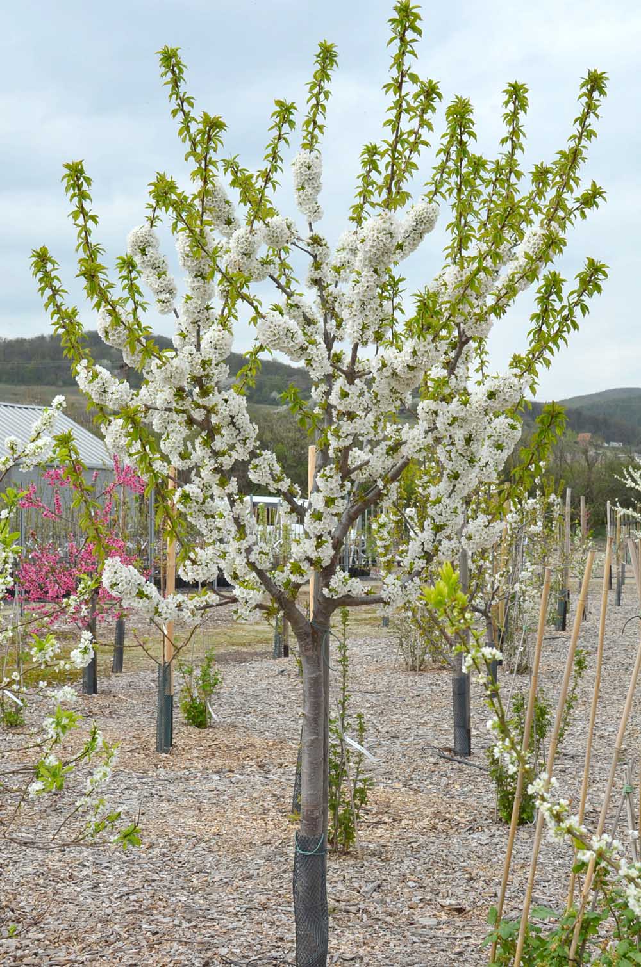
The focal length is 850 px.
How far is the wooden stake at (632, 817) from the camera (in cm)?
280.7
